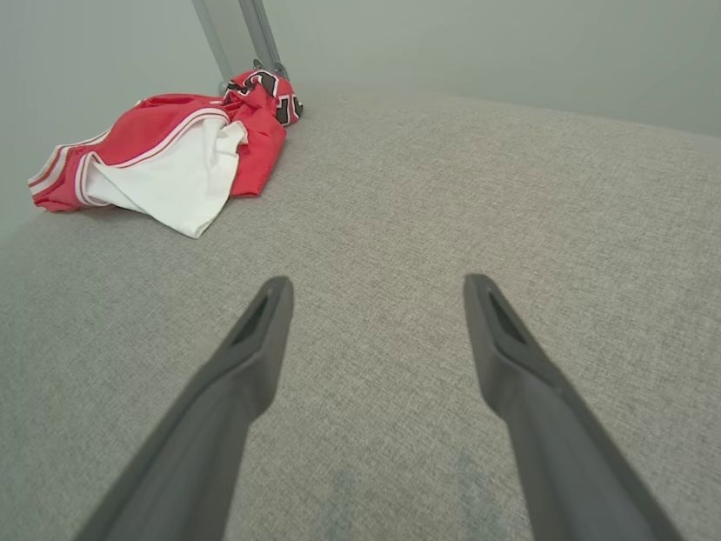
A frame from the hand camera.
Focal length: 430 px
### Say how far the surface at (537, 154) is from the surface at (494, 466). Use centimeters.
About 22.4 centimeters, straight-line.

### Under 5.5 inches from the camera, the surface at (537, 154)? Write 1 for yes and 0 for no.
0

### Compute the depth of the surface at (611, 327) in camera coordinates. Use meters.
0.194 meters, roughly.

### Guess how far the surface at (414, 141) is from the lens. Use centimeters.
34.9 centimeters, roughly.

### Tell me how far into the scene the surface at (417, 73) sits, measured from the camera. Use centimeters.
About 77.3 centimeters.

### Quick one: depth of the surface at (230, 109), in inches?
It's roughly 16.1 inches from the lens.

